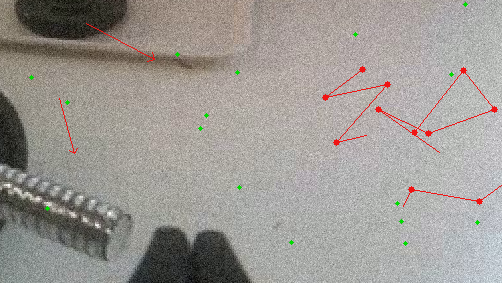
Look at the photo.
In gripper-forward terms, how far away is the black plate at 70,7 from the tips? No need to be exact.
42 cm.
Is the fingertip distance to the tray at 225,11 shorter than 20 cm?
Nope.
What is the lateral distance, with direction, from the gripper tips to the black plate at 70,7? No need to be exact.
Left 9 cm.
